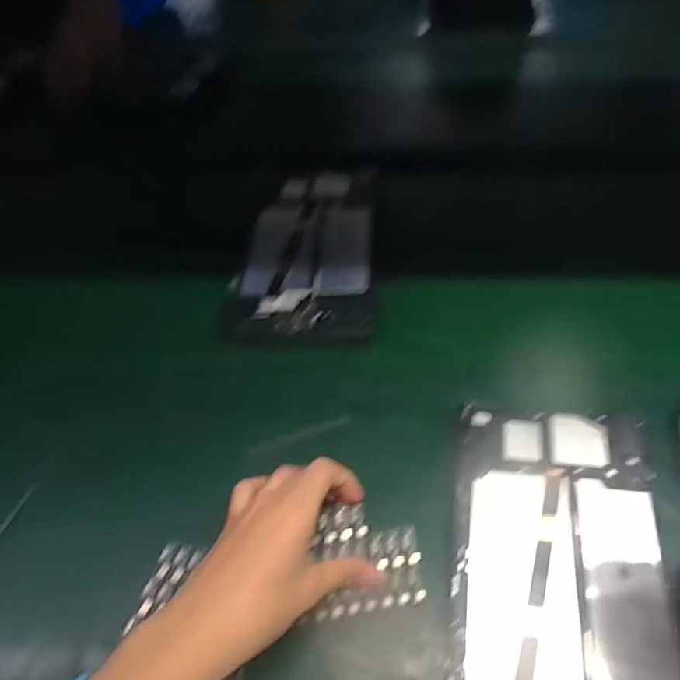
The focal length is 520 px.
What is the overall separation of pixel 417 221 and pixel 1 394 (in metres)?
0.61

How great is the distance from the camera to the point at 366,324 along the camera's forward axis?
1.688 feet

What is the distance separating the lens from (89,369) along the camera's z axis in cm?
94.5

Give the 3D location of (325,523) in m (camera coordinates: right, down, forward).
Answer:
(-0.007, 0.142, 0.414)

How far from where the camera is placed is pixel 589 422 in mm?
399

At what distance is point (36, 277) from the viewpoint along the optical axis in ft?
2.70

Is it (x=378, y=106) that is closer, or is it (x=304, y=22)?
(x=304, y=22)

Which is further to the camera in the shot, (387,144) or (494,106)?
(387,144)

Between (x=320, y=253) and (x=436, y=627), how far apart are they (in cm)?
37.4

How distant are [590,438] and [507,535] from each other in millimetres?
103

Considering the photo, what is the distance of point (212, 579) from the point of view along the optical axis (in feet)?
1.11

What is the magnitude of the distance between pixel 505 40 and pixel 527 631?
888 mm

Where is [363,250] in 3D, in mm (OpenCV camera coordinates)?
(31, -99, 564)

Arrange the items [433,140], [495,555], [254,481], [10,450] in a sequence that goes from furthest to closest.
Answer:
[433,140] → [10,450] → [254,481] → [495,555]

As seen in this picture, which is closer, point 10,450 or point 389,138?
point 10,450

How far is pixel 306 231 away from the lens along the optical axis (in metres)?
0.59

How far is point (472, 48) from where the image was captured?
0.88 metres

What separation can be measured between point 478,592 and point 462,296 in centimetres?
38.5

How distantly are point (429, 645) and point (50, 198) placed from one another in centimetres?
79.4

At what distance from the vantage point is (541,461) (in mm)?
398

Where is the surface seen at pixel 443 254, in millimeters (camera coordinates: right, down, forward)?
(135, -110, 634)

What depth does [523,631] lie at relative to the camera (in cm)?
33.8

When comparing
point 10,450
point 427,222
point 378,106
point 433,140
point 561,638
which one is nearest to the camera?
point 561,638
